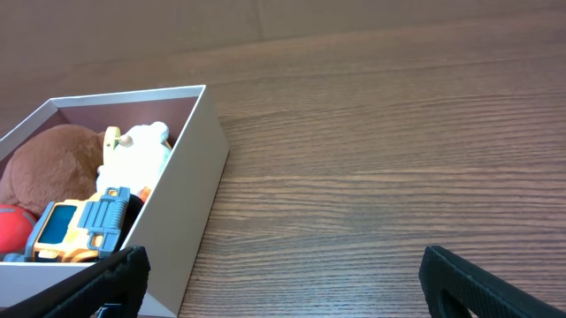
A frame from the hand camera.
teleop check: sideways distance from claw to the brown plush toy? Left 21.2 cm.
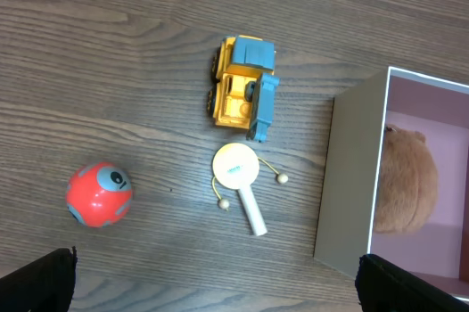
teleop check: sideways distance from claw to the red ball? Left 10.2 cm.
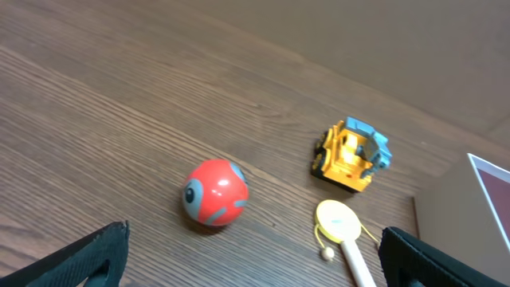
teleop check: sideways distance from claw to the red ball? Left 3.3 cm.
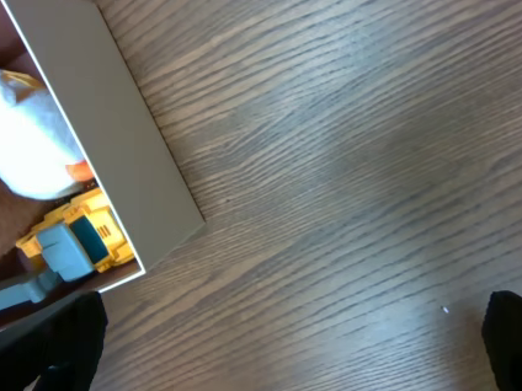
teleop check: sideways distance from claw to the white duck plush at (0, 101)? Left 19.1 cm.
